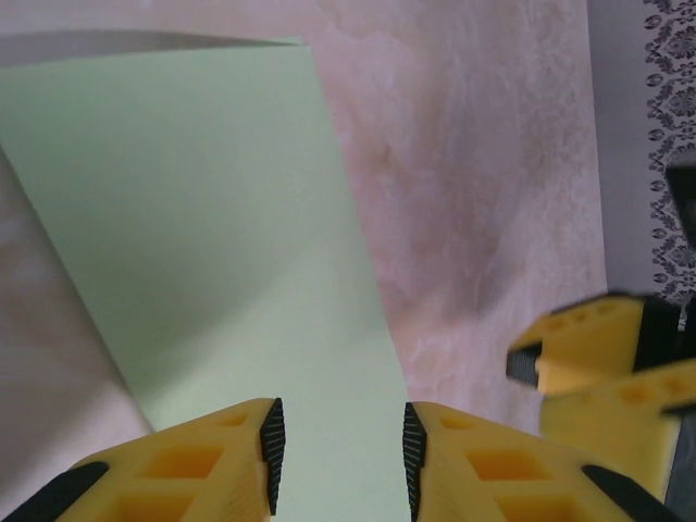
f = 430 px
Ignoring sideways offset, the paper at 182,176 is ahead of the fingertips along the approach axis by 0.042 m.
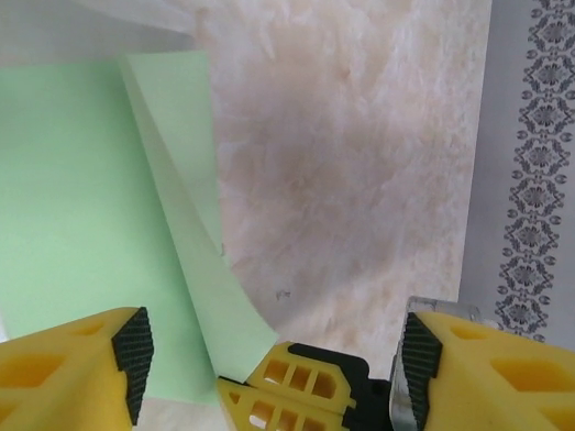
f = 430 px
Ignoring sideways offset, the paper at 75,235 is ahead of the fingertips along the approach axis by 0.064 m.
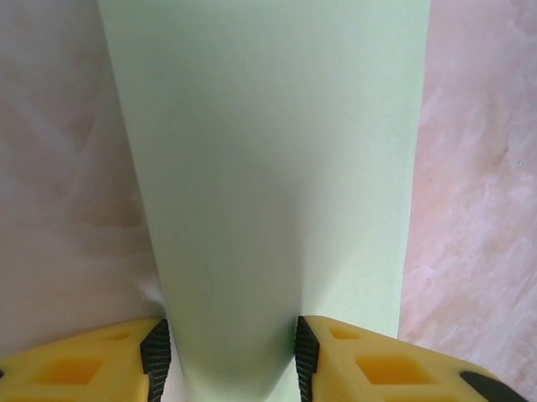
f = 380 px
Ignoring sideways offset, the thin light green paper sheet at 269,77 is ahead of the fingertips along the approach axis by 0.015 m.
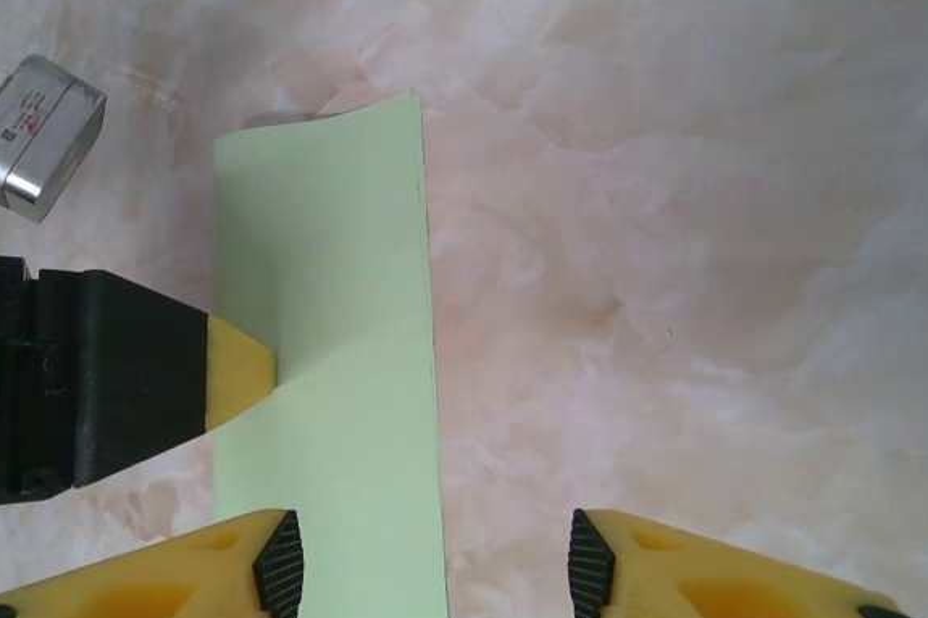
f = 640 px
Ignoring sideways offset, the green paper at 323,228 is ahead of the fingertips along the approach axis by 0.158 m.
